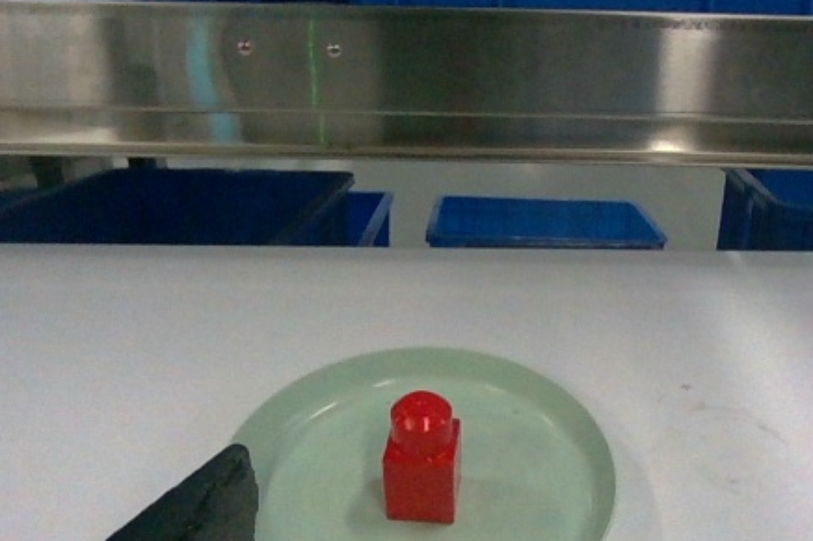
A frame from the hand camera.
Query: I'm curious how wide the red block is.
Result: ~32 mm.
Query: Work out how far the red block is from the camera's viewpoint.
Result: ~316 mm.
